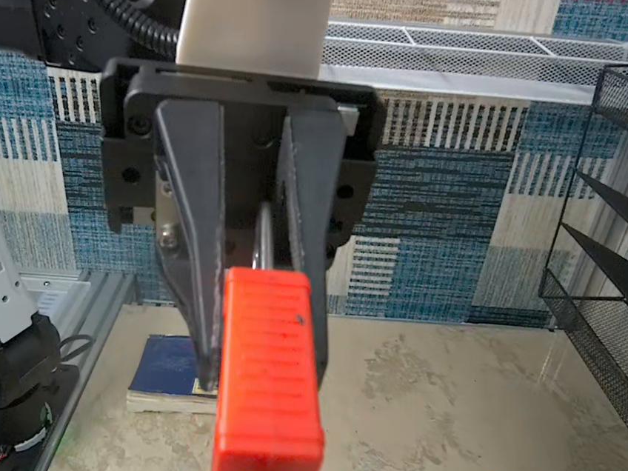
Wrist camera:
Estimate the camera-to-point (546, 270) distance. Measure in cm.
72.0
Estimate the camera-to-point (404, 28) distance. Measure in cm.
63.8
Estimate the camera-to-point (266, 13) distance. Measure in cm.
15.7
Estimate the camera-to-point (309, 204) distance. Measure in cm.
14.5
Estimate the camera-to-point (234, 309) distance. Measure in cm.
10.8
